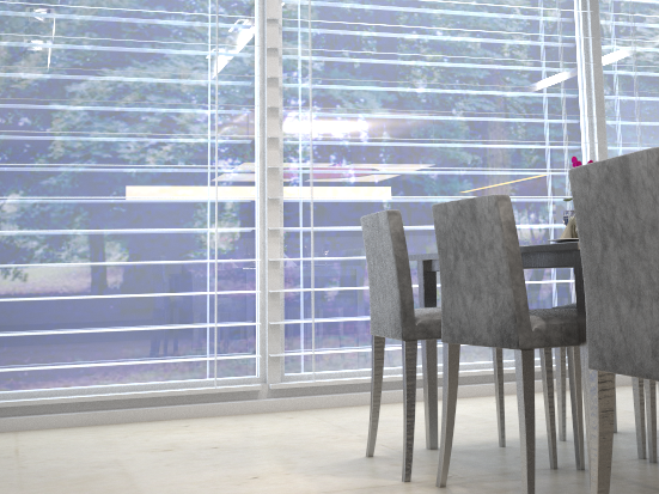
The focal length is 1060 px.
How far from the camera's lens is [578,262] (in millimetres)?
2572

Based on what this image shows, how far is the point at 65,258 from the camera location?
15.5 feet

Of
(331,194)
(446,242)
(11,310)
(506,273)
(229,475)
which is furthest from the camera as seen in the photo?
(331,194)

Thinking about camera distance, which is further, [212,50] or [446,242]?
[212,50]

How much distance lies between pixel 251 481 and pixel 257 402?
1.59 meters

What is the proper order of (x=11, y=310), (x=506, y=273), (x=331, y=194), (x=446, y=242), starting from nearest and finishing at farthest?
(x=506, y=273), (x=446, y=242), (x=11, y=310), (x=331, y=194)

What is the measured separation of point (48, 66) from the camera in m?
4.72

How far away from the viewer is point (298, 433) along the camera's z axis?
4.09 meters

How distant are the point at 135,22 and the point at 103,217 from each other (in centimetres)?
89

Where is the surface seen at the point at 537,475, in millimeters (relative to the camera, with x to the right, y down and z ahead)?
(590, 640, 3065)

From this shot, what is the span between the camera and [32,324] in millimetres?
4683

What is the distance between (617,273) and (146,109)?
3.32 meters

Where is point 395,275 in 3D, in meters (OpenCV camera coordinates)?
(0.19, 0.08, 3.14)

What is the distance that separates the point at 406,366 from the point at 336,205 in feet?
6.74

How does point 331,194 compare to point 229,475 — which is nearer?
point 229,475

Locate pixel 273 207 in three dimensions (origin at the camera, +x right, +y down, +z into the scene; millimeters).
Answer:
(-255, -183, 4900)

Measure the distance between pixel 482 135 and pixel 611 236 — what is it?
347 centimetres

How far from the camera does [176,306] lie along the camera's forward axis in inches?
191

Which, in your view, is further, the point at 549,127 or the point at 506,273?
the point at 549,127

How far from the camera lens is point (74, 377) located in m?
4.73

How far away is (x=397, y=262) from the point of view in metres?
3.12

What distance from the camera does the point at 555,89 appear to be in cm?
541

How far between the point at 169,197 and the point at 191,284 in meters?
0.41
